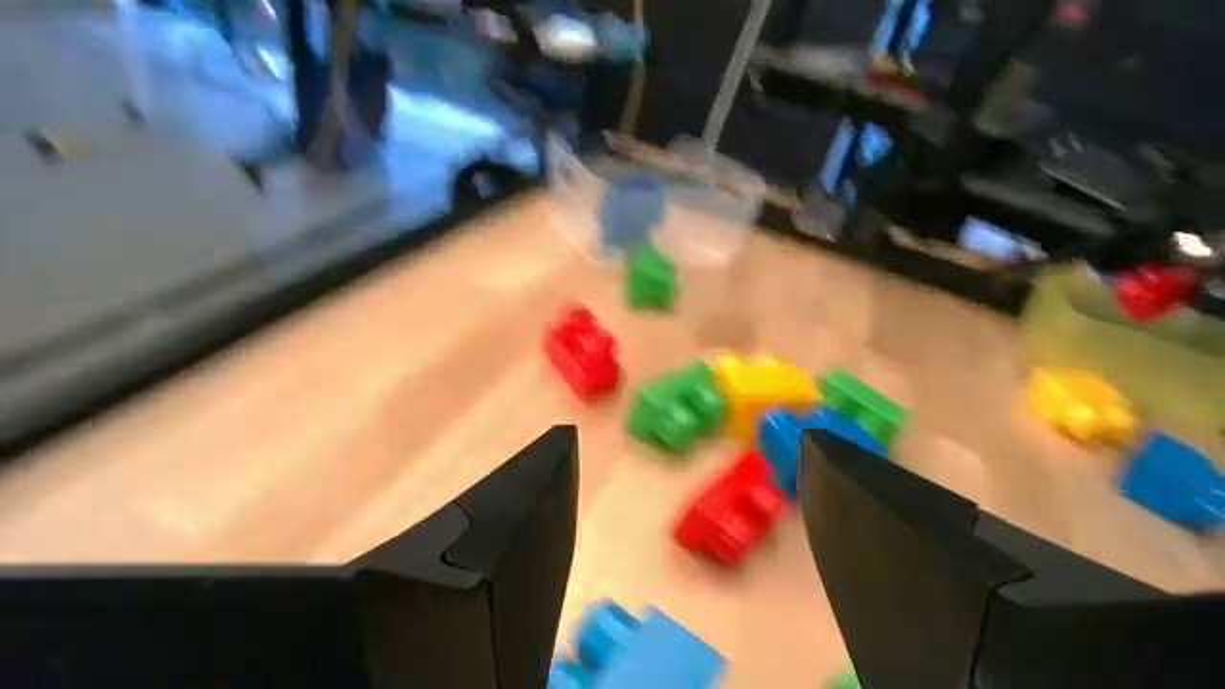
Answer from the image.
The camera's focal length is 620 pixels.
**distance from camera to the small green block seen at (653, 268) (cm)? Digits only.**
52.7

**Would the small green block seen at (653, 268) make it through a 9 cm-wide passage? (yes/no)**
Yes

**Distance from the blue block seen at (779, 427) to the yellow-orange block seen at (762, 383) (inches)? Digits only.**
1.7

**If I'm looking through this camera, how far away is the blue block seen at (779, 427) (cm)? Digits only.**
38.0

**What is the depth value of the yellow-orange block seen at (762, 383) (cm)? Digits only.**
41.4

